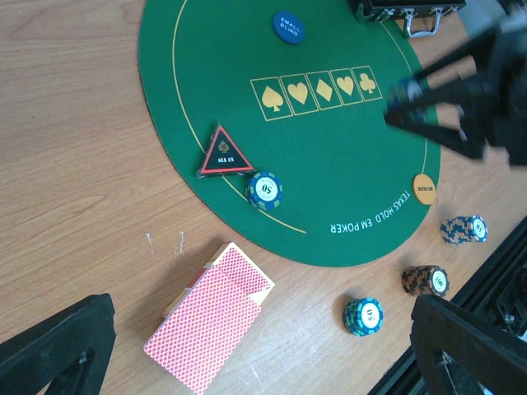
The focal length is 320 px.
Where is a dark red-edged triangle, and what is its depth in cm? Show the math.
Location: (224, 158)
Edges: (221, 125), (225, 174)
Size in the image = √((225 − 221)² + (174 − 125)²) = 49 px
Real size ≈ 5.5 cm
Depth = focal length × real size / size in the image = 320 × 5.5 / 49 = 35.9 cm
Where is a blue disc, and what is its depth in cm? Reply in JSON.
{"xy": [288, 26], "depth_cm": 43.9}
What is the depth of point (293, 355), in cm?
34.4
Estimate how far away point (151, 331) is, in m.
0.288
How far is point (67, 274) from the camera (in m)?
0.269
